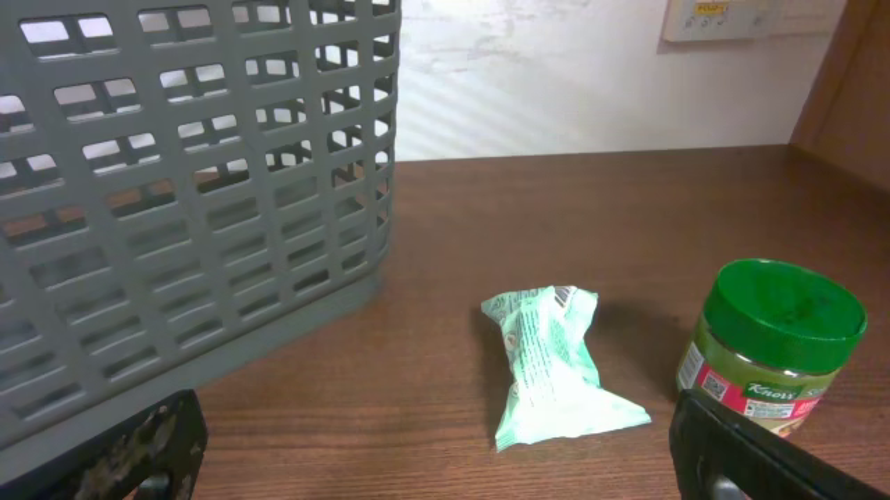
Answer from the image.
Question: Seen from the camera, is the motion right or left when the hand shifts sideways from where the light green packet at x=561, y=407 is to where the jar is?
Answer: right

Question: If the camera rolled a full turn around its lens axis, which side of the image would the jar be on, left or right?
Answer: right

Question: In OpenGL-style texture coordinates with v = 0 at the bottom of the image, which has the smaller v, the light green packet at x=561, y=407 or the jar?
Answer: the light green packet

